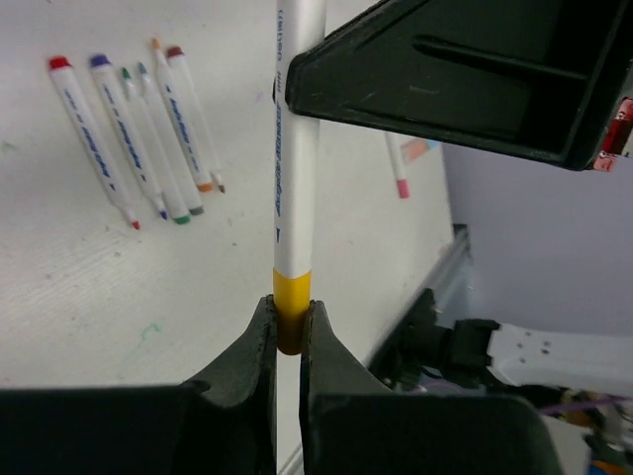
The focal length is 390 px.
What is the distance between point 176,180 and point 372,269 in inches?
12.10

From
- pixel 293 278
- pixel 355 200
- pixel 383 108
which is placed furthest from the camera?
pixel 355 200

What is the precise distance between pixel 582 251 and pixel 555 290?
97 mm

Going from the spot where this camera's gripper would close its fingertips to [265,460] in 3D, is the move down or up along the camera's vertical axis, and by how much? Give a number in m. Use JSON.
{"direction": "down", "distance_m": 0.030}

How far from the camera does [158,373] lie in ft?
0.956

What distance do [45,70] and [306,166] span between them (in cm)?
20.6

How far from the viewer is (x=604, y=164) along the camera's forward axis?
0.107 meters

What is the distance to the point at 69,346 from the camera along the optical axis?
0.243 m

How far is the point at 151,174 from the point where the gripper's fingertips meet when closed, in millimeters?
175

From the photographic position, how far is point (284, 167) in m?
0.114

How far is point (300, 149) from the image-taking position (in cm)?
11.1

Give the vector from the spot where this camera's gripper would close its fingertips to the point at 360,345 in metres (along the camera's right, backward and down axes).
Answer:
(0.058, -0.363, 0.115)

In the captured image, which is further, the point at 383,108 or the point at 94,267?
the point at 94,267

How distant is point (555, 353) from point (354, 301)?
0.237 meters

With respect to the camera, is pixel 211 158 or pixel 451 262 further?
pixel 451 262

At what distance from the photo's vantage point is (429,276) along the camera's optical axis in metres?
0.671

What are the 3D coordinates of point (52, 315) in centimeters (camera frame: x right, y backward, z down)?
(-16.6, -23.4, 4.6)

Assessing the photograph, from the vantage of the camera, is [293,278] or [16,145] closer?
[293,278]

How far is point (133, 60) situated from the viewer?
260 millimetres

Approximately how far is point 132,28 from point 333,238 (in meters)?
0.277

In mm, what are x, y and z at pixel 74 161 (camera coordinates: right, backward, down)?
(-154, -237, -49)

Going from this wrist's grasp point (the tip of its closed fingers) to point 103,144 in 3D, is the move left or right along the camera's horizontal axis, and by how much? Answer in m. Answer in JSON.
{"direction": "left", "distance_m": 0.130}

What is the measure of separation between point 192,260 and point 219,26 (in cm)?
19.1

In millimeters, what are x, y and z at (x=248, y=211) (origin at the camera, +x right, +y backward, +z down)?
(-67, -348, -26)

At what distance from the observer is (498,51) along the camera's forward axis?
0.098m

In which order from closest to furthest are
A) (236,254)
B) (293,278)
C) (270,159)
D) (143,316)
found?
(293,278) < (143,316) < (236,254) < (270,159)

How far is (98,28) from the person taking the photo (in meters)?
0.242
